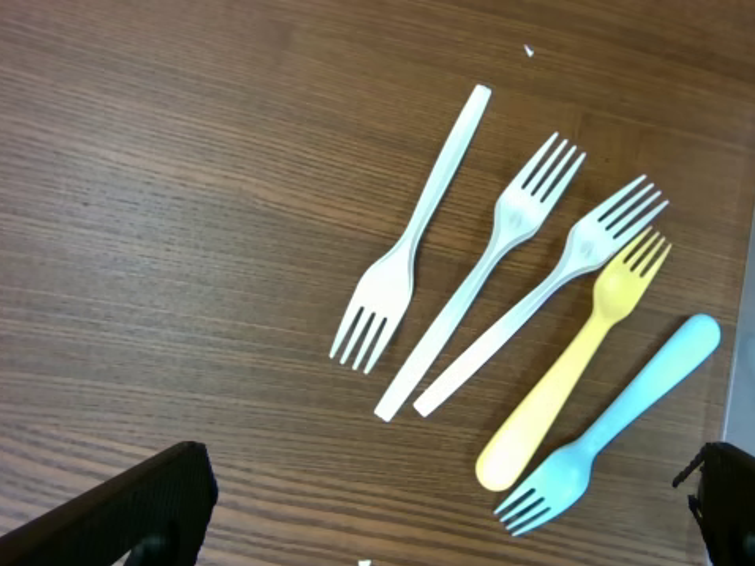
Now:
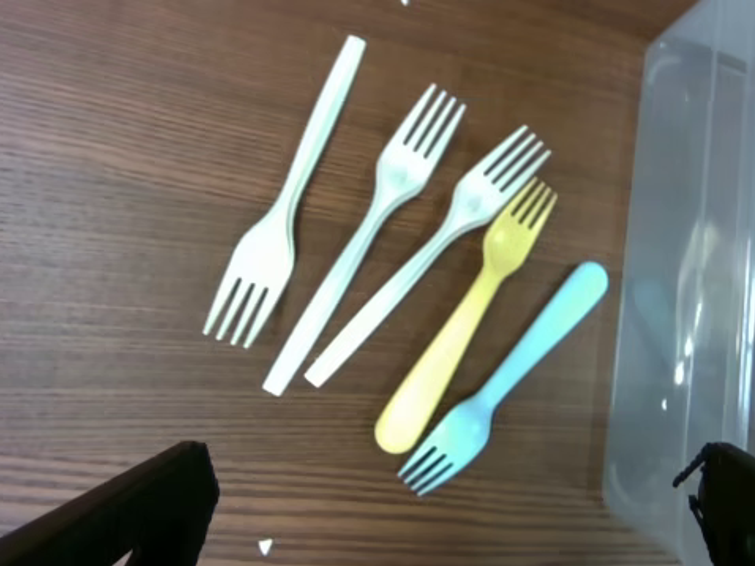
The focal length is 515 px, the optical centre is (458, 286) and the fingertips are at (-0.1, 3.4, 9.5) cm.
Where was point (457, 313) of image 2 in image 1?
[563, 356]
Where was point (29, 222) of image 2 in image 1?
[191, 244]
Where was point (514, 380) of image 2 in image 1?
[616, 429]
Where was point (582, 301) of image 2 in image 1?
[691, 354]
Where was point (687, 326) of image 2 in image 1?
out of view
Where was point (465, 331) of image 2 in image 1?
[571, 375]
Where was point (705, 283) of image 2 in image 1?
out of view
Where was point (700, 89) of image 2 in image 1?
out of view
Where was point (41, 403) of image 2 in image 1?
[186, 406]
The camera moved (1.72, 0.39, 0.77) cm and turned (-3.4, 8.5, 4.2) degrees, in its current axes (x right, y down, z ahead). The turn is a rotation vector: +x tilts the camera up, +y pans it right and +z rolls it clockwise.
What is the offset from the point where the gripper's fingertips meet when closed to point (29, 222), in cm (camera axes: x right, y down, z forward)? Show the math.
Same point in image 1: (191, 244)
Lens distortion: too large to triangulate
Depth ~ 21.4 cm
Right of the camera ~ -18.1 cm
Down from the camera ~ -2.7 cm
Offset = (right, down, depth) - fingertips = (-18.1, -2.7, 21.4) - (-0.1, 3.4, 9.5) = (-18.0, -6.1, 11.9) cm
Between the fingers? no
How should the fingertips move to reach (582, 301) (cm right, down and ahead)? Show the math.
Same point in image 1: (691, 354)
Lens distortion: small, but the point shifts too little to triangulate reliably
Depth ~ 28.5 cm
Right of the camera = (x - centre x) * depth / focal length = (582 - 458) * 28.5 / 515 = 6.9 cm
Down from the camera = (y - centre y) * depth / focal length = (301 - 286) * 28.5 / 515 = 0.8 cm
Offset = (right, down, depth) - fingertips = (6.9, 0.8, 28.5) - (-0.1, 3.4, 9.5) = (7.0, -2.6, 19.0) cm
Between the fingers? no
